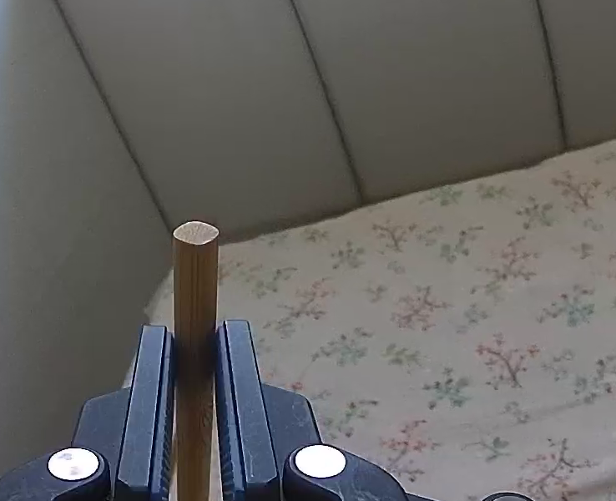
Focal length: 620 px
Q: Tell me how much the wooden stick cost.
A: I can't tell what the stick cost from the photo.
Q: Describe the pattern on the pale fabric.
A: Small red and green floral sprigs
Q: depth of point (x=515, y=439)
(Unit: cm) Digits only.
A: 40.2
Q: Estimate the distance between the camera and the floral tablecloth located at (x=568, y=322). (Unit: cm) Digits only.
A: 46.6
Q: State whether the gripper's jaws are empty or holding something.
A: The jaws are holding a wooden stick.
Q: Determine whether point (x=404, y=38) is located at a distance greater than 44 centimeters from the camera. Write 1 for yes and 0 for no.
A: 1
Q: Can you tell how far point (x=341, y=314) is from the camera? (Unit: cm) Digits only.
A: 56.7
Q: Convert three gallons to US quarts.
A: 12 quarts
